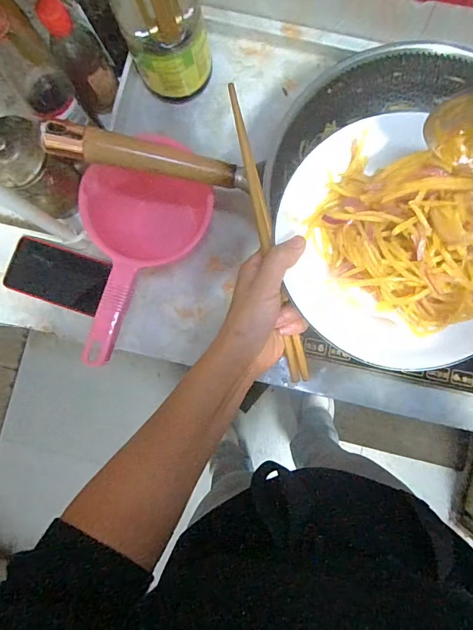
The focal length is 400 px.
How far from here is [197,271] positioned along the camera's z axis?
570 millimetres

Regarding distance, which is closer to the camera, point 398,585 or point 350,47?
point 398,585

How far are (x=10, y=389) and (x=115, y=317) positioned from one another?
3.446 feet

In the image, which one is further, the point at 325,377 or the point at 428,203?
the point at 325,377

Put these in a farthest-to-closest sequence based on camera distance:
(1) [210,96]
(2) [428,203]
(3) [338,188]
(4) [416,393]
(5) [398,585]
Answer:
(1) [210,96] → (4) [416,393] → (5) [398,585] → (3) [338,188] → (2) [428,203]

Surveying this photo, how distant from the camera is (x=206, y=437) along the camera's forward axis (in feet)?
0.999

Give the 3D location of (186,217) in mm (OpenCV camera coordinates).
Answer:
(-68, -134, 560)

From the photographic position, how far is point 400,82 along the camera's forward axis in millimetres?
457

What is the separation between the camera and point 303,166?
31.0 centimetres

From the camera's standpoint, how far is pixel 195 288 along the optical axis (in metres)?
0.567

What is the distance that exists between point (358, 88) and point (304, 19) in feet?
0.527

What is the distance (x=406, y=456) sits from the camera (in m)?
1.201

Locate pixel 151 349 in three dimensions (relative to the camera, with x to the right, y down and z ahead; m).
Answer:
(-0.115, 0.048, 0.550)

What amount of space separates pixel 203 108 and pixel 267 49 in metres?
0.125

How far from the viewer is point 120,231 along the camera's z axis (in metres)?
0.533

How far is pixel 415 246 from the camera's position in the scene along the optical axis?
0.270m

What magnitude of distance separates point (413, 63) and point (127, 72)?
36.9 cm

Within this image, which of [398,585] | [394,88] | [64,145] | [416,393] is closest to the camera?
[398,585]

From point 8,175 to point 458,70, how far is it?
1.701ft

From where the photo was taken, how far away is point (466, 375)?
470 mm

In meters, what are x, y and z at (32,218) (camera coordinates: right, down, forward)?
(-0.224, -0.106, 0.458)

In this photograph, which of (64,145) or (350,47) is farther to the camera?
(350,47)

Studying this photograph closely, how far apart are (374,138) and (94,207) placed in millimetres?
345
